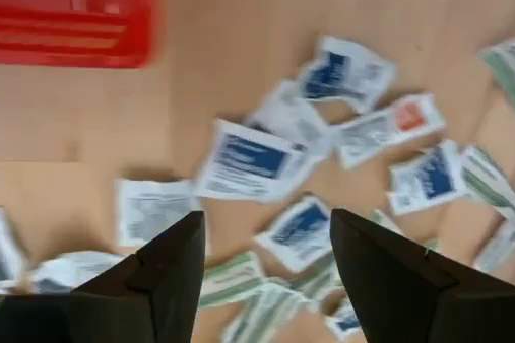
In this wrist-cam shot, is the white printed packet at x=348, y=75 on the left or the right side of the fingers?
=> Right.
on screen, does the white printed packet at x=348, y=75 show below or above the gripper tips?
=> Above.
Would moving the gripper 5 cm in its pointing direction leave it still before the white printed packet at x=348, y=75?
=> Yes.
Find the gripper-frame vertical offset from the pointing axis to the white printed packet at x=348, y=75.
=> Up: 4.0 cm.
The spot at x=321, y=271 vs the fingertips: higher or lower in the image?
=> Lower.
